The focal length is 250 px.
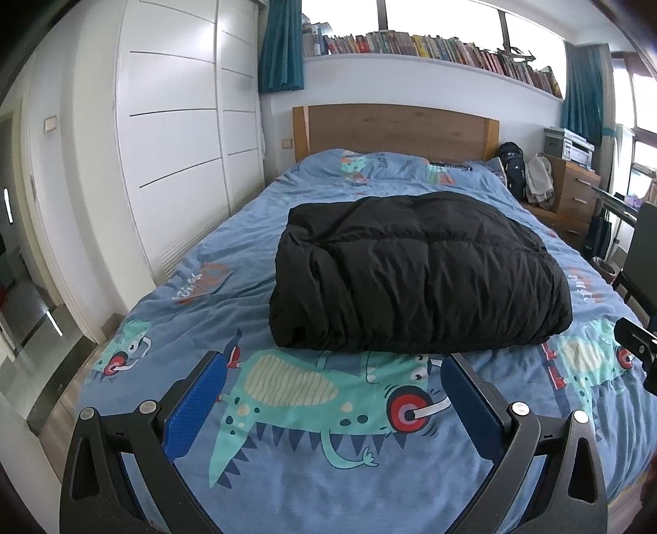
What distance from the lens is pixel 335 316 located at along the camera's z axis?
294 millimetres

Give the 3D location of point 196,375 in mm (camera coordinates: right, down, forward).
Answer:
(-53, 37, 83)

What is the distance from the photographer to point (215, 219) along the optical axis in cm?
124.6

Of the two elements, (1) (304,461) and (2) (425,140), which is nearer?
(1) (304,461)

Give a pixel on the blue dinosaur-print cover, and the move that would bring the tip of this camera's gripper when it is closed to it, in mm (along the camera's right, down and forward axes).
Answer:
[296, 444], offset (-41, 156, 115)

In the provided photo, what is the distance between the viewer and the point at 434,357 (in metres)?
0.330

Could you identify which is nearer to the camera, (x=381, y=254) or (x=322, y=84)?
(x=381, y=254)

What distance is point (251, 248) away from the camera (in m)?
0.660

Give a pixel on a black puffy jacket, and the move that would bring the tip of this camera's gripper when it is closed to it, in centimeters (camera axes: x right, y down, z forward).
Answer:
(419, 271), offset (11.0, -4.5, 17.1)

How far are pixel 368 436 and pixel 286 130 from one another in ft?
6.605

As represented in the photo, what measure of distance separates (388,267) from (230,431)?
286mm

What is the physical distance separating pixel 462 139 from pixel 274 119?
1428mm

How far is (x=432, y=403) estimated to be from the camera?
27.5 centimetres

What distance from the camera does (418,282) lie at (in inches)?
11.62

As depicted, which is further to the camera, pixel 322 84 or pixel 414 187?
pixel 322 84

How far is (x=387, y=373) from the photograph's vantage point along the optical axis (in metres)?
0.319

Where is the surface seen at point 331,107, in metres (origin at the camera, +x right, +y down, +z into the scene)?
(0.004, -1.242, 1.503)

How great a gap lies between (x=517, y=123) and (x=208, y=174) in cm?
216.0

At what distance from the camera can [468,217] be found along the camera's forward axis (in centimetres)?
37.7
